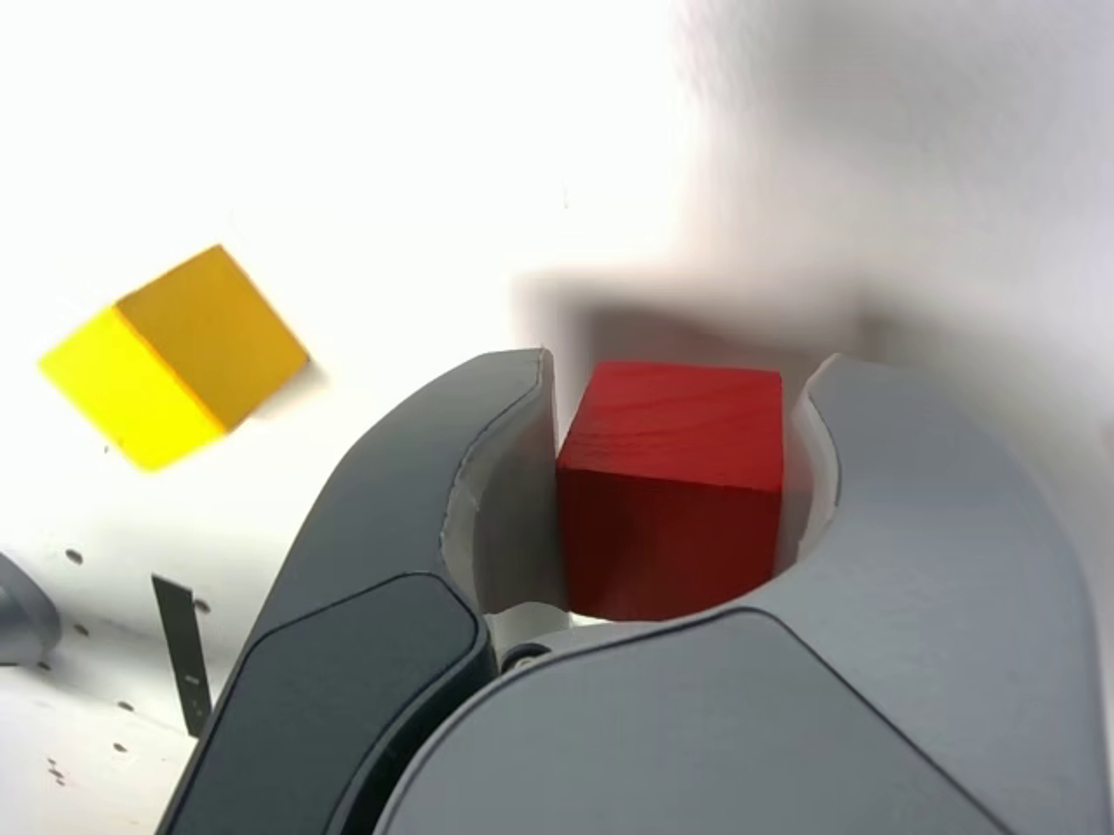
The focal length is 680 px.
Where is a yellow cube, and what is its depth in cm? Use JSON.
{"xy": [176, 364], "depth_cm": 16.5}
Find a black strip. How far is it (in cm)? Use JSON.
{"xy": [176, 599], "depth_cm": 30.4}
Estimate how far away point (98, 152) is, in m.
0.181
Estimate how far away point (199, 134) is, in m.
0.170
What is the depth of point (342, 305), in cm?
18.8
